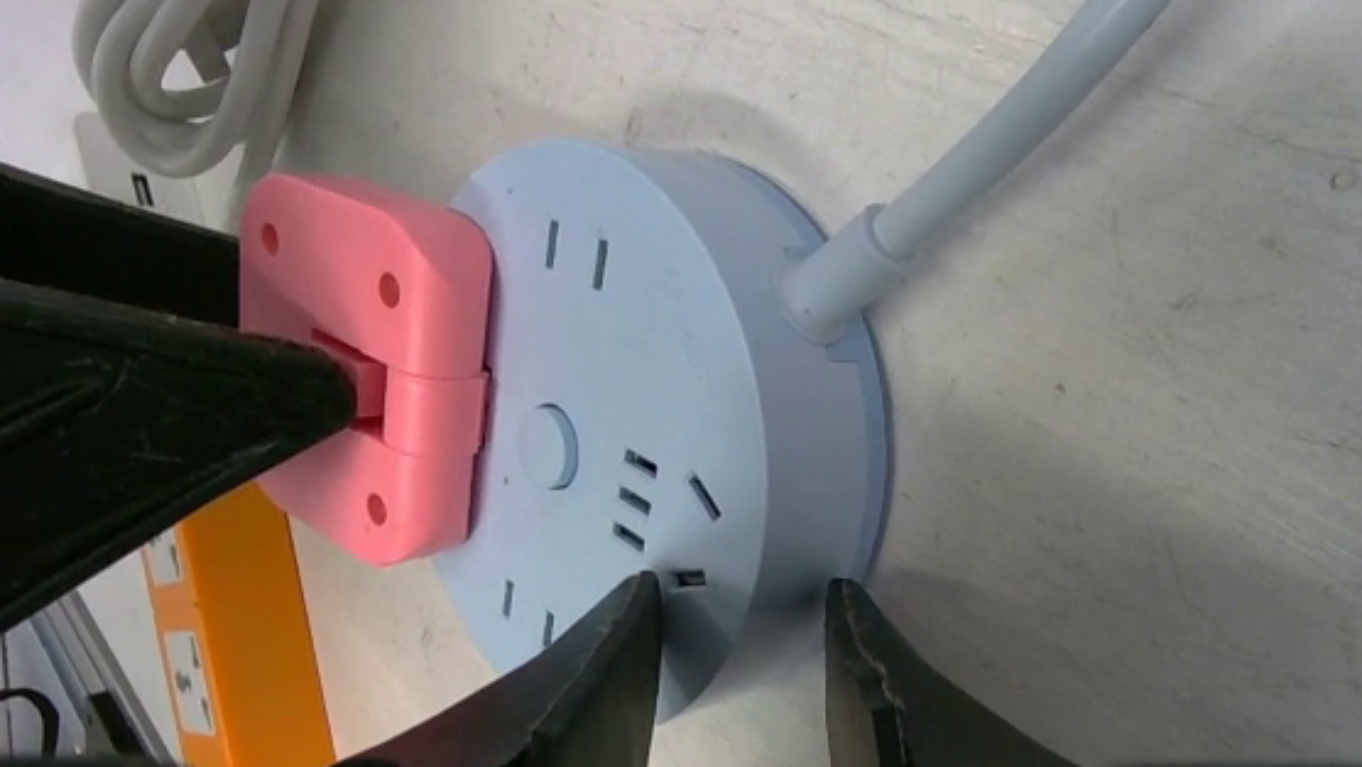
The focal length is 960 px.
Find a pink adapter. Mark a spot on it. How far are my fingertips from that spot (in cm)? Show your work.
Where the fingertips would meet: at (743, 601), depth: about 14.9 cm
Pink adapter: at (368, 273), depth: about 16.0 cm
Ahead = object depth - fingertip depth = 16.0 - 14.9 = 1.1 cm
Right of the fingertips: about -6.3 cm
Down from the fingertips: about -5.4 cm
Straight-line distance = sqrt(ahead^2 + right^2 + down^2) = sqrt(1.1^2 + (-6.3)^2 + (-5.4)^2) = 8.4 cm
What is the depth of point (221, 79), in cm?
26.3
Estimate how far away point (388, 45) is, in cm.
23.3
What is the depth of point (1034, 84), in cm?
11.8
